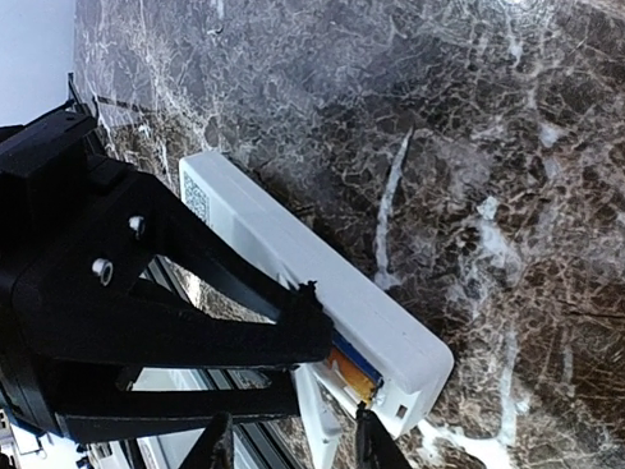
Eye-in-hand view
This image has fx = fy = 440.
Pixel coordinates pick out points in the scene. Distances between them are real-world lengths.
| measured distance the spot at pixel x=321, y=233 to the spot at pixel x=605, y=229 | 10.0 cm. |
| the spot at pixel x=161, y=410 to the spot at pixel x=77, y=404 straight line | 2.7 cm. |
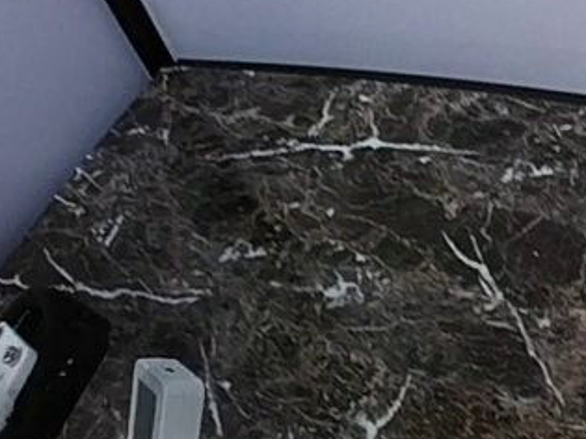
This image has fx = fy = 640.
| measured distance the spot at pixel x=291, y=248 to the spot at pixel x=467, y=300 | 16.1 cm. |
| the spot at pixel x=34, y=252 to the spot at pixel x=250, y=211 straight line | 26.4 cm. |
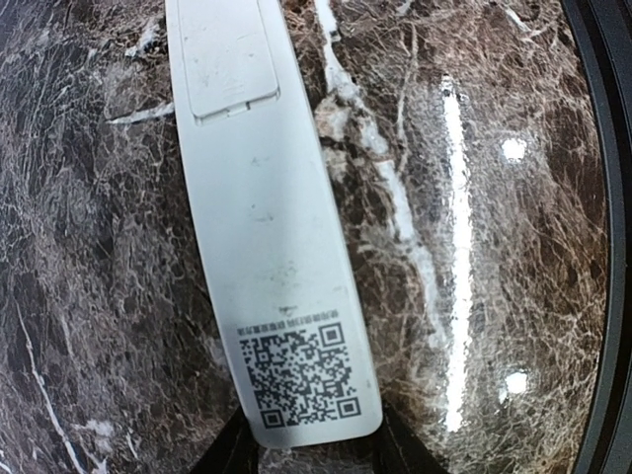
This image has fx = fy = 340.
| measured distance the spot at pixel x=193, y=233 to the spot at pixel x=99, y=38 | 10.4 cm. |
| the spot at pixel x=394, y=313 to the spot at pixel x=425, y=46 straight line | 8.6 cm. |
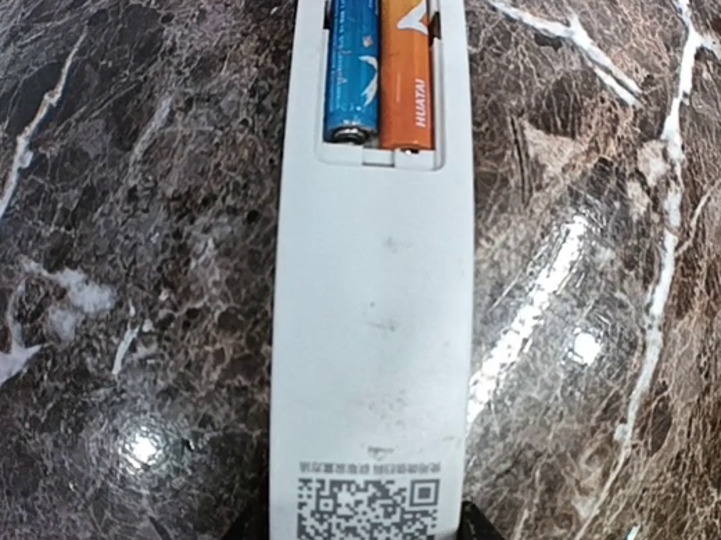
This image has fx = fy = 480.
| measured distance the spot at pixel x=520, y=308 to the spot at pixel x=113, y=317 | 9.2 cm. |
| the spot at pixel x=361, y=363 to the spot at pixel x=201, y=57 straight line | 8.2 cm. |
